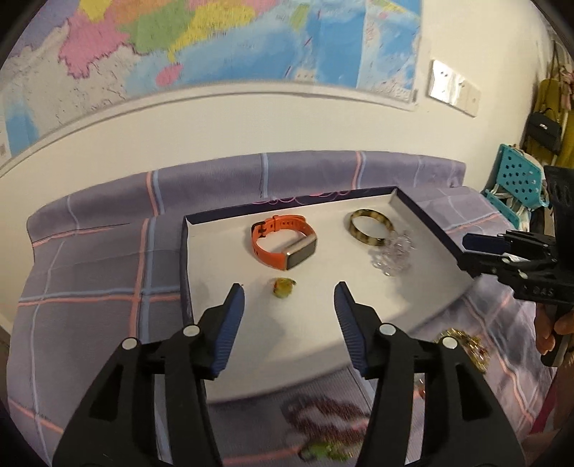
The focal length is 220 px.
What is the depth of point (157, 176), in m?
0.265
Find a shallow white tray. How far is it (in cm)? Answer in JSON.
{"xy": [290, 341], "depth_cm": 16.2}
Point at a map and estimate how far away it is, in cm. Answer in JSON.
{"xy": [363, 49], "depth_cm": 24.0}
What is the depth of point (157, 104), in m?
0.218
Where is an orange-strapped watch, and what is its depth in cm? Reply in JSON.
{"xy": [297, 252], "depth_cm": 20.5}
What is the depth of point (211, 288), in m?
0.191
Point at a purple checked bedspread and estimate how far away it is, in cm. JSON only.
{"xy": [102, 282], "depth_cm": 16.8}
